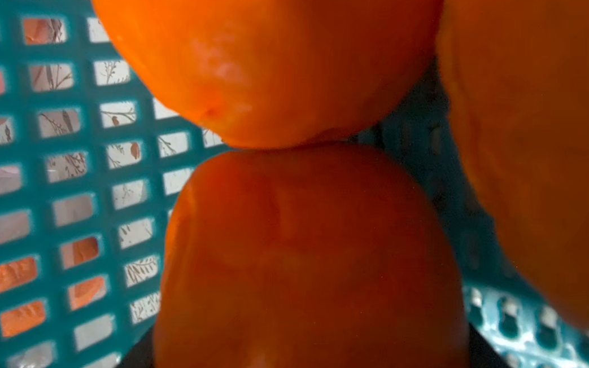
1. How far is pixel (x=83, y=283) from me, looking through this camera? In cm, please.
11.3
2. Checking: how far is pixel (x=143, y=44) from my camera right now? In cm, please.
6.5
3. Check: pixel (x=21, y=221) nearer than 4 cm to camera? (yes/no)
no
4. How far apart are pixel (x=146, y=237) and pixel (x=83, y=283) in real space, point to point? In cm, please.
1.8
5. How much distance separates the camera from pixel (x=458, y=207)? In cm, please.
10.6
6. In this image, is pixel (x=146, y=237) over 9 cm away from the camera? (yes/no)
yes
